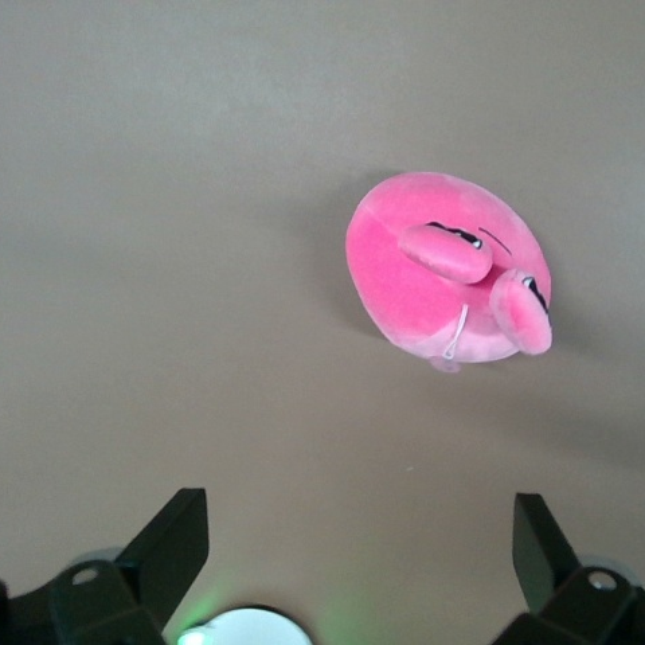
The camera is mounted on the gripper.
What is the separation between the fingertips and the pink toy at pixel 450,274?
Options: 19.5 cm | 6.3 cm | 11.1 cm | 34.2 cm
19.5 cm
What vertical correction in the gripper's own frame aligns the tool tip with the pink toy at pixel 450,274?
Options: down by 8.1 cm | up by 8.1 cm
up by 8.1 cm
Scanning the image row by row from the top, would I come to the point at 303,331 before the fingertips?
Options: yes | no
yes
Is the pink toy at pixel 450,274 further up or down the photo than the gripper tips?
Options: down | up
up
